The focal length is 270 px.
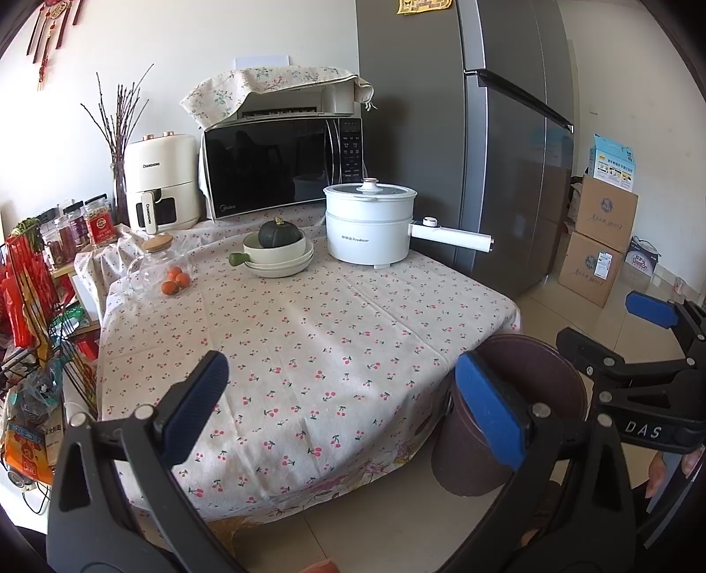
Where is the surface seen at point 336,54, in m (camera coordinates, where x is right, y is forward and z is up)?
(-0.019, 0.833, 0.911)

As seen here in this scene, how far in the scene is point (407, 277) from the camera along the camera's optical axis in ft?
2.00

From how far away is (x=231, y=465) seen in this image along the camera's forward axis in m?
0.23

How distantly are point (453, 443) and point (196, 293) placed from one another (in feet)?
1.98

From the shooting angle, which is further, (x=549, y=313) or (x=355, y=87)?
(x=549, y=313)

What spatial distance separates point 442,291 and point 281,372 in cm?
36.2

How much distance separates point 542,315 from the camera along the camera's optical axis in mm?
892

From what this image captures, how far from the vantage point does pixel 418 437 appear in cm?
40.5

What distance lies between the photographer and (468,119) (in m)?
0.56

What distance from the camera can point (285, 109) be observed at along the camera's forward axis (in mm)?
670

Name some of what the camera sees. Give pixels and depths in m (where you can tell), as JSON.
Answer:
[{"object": "white electric pot", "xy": [371, 225], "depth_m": 0.595}, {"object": "tablecloth", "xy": [300, 335], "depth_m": 0.442}, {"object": "snack rack", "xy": [31, 287]}, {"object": "green squash", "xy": [279, 233], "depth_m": 0.599}, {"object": "microwave", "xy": [283, 168], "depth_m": 0.676}]

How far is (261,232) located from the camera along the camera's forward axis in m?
0.61

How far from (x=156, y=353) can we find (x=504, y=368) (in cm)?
65.7

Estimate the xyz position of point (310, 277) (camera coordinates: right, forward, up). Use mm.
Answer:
(-68, 608, 0)

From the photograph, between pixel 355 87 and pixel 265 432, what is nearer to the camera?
pixel 265 432

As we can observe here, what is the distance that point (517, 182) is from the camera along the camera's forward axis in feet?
2.17

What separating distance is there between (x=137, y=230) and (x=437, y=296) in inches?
32.33
